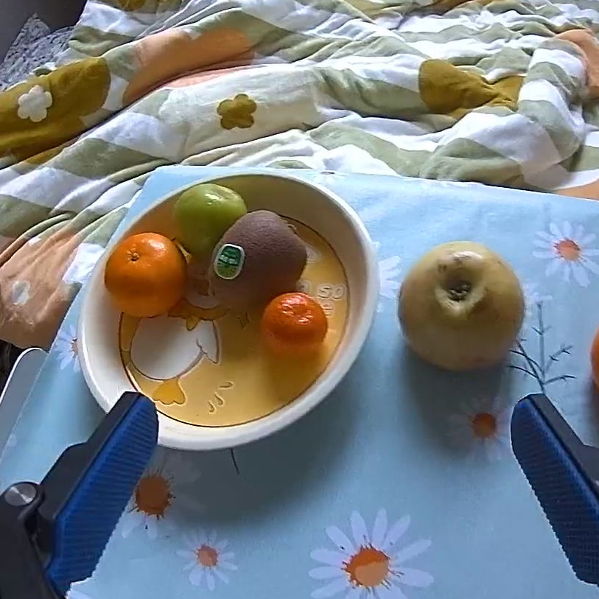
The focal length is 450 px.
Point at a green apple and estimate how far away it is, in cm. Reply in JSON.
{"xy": [208, 214], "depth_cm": 28.4}
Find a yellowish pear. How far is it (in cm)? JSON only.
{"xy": [460, 304], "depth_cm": 22.1}
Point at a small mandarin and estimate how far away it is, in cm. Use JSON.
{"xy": [295, 325], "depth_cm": 24.6}
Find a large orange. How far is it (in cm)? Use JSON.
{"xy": [146, 273], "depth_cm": 26.8}
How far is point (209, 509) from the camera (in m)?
0.23
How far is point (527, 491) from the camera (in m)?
0.21
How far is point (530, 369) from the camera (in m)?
0.25
